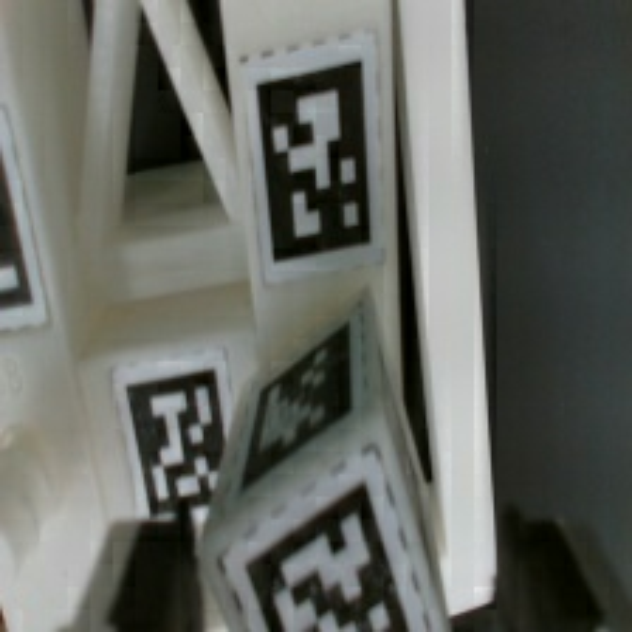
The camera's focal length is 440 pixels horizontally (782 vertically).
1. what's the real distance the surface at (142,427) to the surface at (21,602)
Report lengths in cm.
Looks like 4.8 cm.
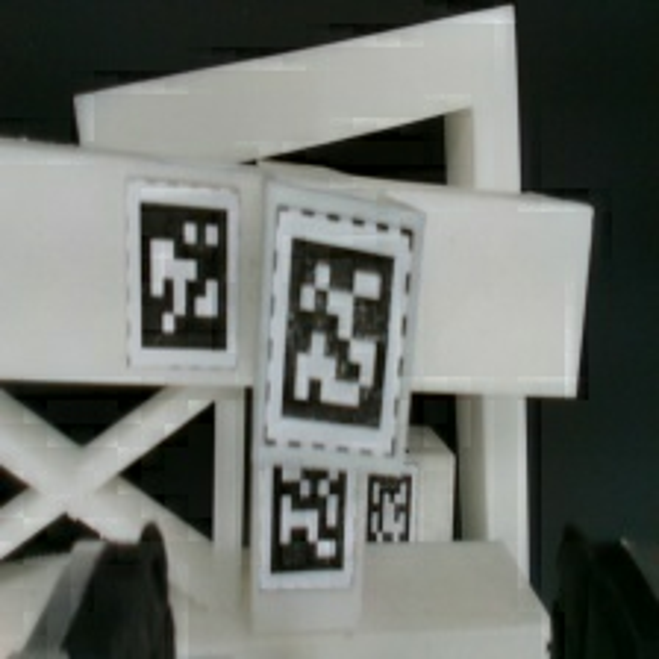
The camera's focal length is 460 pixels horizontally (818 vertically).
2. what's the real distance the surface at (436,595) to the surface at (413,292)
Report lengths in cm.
Looks like 7.6 cm.
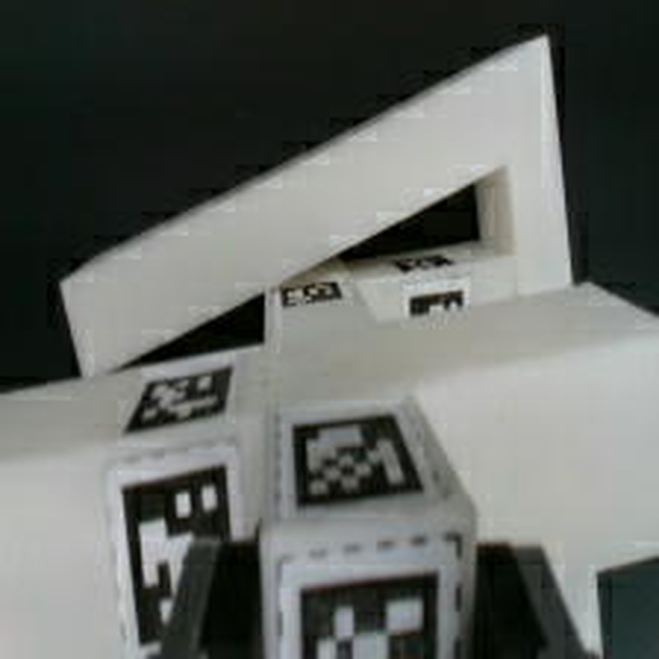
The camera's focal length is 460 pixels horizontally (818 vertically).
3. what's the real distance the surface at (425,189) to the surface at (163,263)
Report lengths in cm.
Looks like 9.0 cm.
